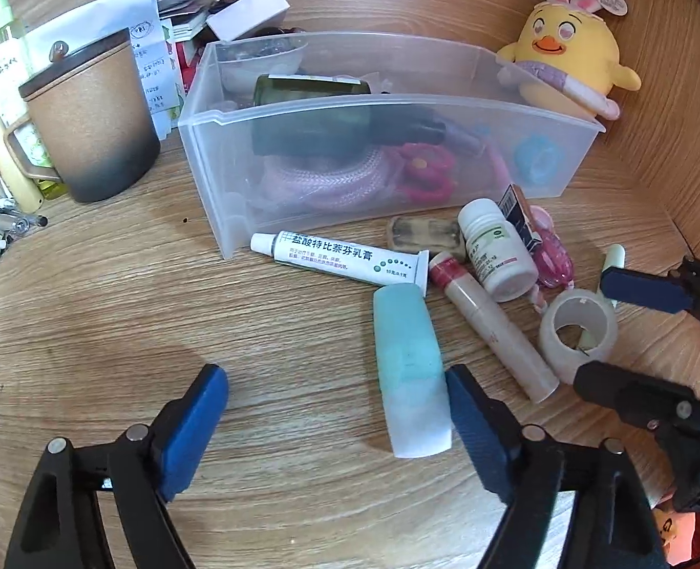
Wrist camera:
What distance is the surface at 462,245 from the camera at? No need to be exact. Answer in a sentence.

The camera depth at the surface at 462,245 is 154 mm.

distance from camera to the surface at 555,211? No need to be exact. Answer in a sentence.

By my estimate, the surface at 555,211 is 197 mm from the camera.

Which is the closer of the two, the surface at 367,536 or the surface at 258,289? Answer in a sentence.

Comparing the surface at 367,536 with the surface at 258,289, the nearer to the camera is the surface at 367,536.

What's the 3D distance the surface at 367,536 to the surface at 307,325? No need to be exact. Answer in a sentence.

The 3D distance between the surface at 367,536 and the surface at 307,325 comes to 91 mm.

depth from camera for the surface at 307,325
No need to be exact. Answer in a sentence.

Along the camera's viewing axis, the surface at 307,325 is 134 mm out.

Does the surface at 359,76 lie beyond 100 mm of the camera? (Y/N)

Y

